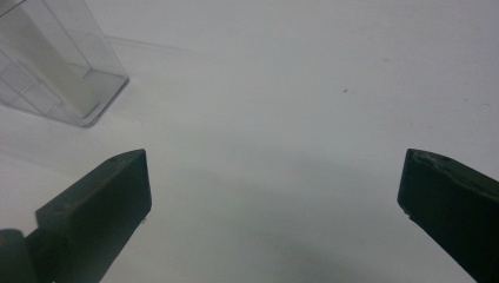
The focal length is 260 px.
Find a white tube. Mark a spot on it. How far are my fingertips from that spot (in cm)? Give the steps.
Where the fingertips would meet: pixel (269, 156), depth ≈ 11.2 cm
White tube: pixel (35, 53), depth ≈ 14.6 cm
Ahead = object depth − fingertip depth = 14.6 − 11.2 = 3.4 cm
Right of the fingertips ≈ -13.1 cm
Down from the fingertips ≈ -5.7 cm
Total distance = √(ahead² + right² + down²) = √(3.4² + (-13.1)² + (-5.7)²) = 14.7 cm
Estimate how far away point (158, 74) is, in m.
0.224
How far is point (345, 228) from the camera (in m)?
0.144
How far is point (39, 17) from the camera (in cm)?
14.2
